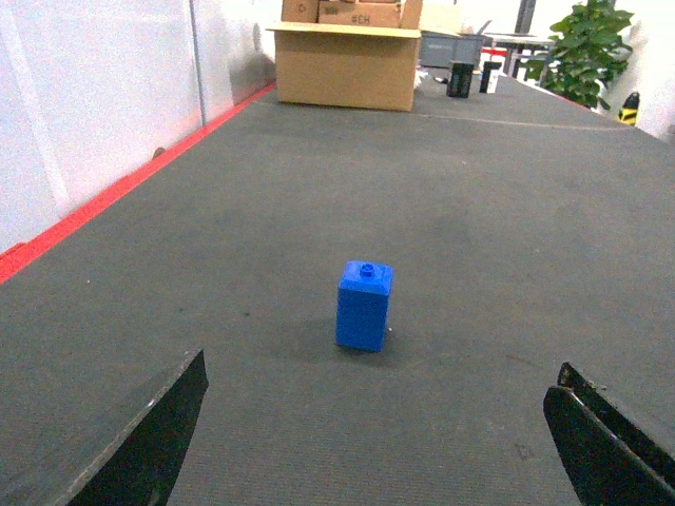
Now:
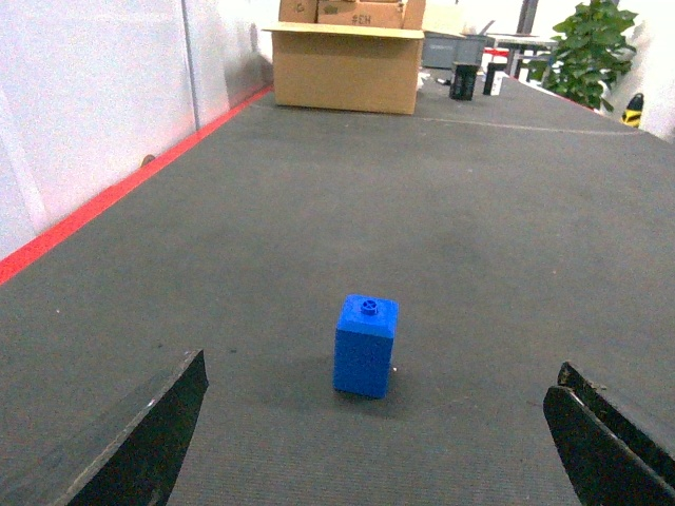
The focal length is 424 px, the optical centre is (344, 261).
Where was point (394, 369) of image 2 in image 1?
[390, 329]
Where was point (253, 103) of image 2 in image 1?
[256, 100]
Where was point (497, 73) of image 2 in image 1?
[493, 71]
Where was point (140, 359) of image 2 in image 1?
[164, 321]
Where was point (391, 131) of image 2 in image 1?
[389, 126]
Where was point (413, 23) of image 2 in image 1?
[411, 23]
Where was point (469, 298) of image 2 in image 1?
[459, 272]
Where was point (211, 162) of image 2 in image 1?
[218, 155]
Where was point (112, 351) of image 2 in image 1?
[138, 314]
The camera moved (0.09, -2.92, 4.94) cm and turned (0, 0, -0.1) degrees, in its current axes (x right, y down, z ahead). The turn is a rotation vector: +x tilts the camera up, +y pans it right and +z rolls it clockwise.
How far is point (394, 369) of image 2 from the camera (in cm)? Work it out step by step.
Match in image 1: (390, 329)
Lens distortion: small
With the camera's turn undone = (390, 329) rotated by (0, 0, 0.1) degrees = (390, 329)
Parallax in y = 329 - 369 = -40 px
Pixels from centre = 329 - 261 = 68 px
Depth = (focal length * move down - pixels from centre * move ahead) / parallax = (424 * (-2.92) - 68 * 4.94) / (-40) = (-1238.08 - 335.92) / (-40) = -1574 / (-40) = 39.4 cm
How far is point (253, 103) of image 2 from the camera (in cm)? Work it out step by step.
Match in image 1: (256, 100)
Lens distortion: small
With the camera's turn undone = (256, 100) rotated by (0, 0, 0.1) degrees = (256, 100)
Parallax in x = 256 - 253 = 3 px, too small to triangulate
Depth: about 142.4 cm
